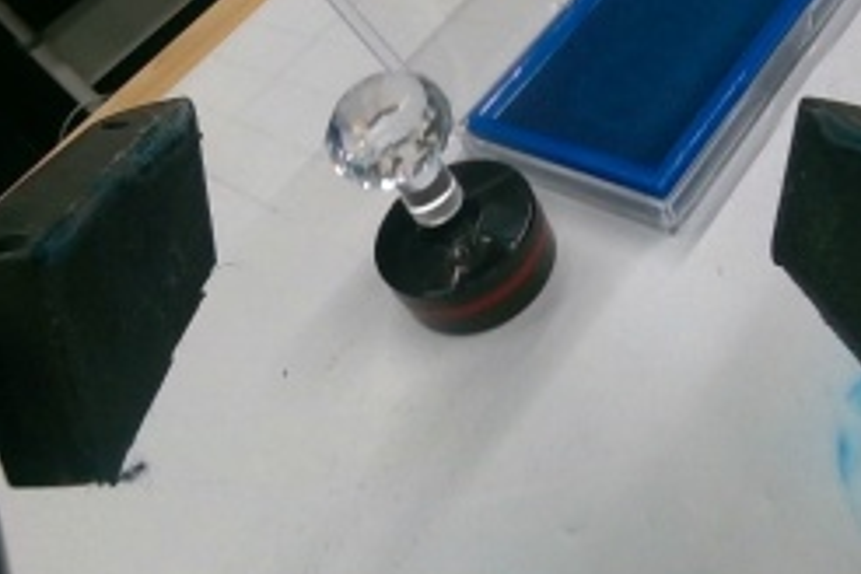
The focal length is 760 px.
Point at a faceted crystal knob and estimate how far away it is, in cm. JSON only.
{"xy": [390, 117], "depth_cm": 19.2}
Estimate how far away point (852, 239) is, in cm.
9.0
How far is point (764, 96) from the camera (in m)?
0.232
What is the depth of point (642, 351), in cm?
20.0
